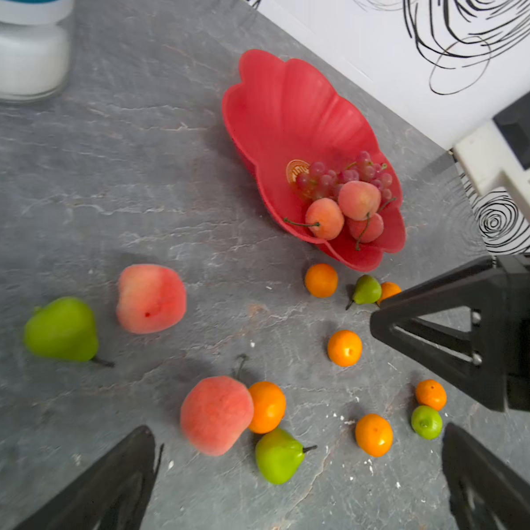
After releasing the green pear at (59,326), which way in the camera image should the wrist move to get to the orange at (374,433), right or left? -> right
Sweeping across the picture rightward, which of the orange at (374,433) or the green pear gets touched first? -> the green pear
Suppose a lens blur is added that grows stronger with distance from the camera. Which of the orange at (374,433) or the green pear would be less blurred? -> the green pear
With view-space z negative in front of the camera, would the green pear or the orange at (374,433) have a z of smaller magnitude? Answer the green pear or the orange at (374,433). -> the green pear
